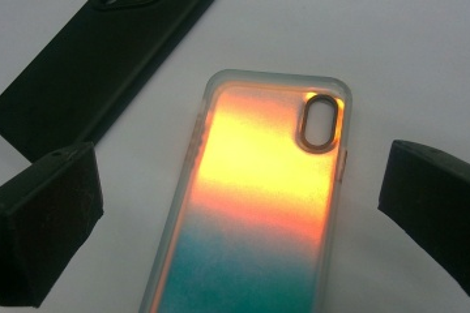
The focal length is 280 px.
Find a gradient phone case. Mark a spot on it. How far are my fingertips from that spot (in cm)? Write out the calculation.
Where the fingertips would meet: pixel (242, 172), depth ≈ 11.2 cm
Gradient phone case: pixel (257, 201), depth ≈ 13.6 cm
Forward = object depth - fingertip depth = 13.6 - 11.2 = 2.4 cm
Right of the fingertips ≈ 0.9 cm
Down from the fingertips ≈ 1.5 cm
Straight-line distance = √(forward² + right² + down²) = √(2.4² + 0.9² + 1.5²) = 3.0 cm
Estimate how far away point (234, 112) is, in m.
0.155
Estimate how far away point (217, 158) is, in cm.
14.8
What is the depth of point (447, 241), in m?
0.067
